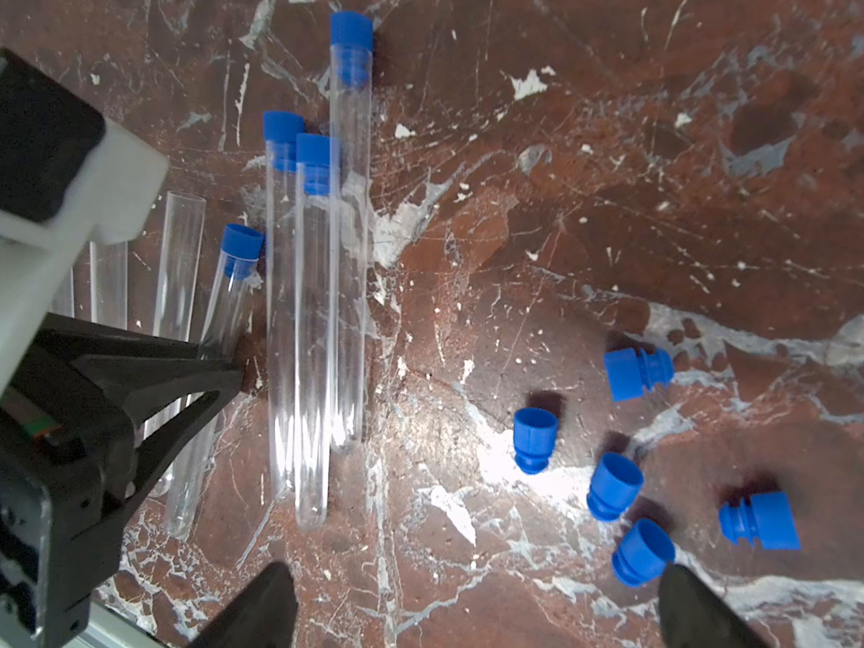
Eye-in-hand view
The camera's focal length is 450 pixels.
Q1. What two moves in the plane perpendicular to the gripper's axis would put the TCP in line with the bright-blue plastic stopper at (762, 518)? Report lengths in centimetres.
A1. The gripper should go 8.9cm to the right and 2.5cm down.

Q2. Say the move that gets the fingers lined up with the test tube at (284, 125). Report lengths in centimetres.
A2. It needs 7.5cm to the left and 7.4cm up.

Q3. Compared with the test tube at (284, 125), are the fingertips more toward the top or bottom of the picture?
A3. The fingertips are nearer the bottom of the picture than the test tube at (284, 125).

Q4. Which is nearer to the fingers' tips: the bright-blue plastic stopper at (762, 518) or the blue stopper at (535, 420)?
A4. The blue stopper is the nearer one.

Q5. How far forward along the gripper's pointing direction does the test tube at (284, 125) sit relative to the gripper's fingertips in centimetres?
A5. That'd be 12.7cm.

